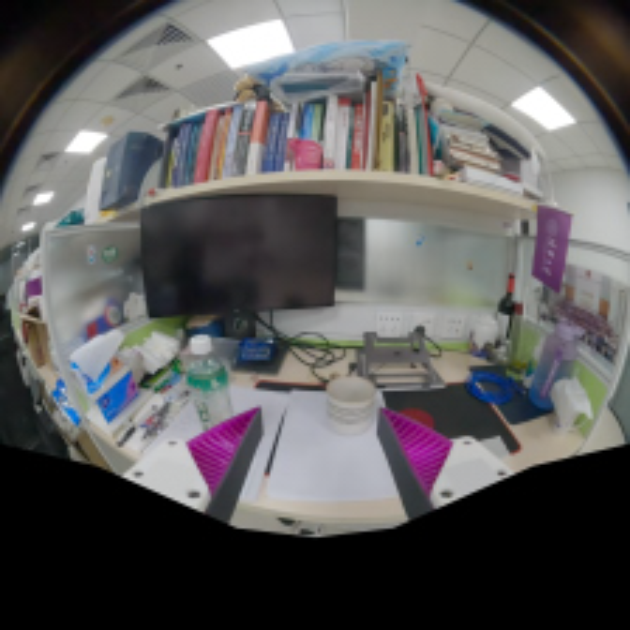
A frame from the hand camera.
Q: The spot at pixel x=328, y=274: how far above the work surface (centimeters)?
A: 24 cm
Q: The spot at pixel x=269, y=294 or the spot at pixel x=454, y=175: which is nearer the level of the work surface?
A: the spot at pixel x=269, y=294
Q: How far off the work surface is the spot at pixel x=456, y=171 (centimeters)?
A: 53 cm
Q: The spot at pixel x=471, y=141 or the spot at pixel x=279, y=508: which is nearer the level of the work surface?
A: the spot at pixel x=279, y=508
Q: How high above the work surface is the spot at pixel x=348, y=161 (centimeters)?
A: 53 cm
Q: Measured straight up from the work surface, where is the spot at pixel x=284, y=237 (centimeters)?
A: 35 cm
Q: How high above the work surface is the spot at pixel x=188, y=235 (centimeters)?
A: 37 cm
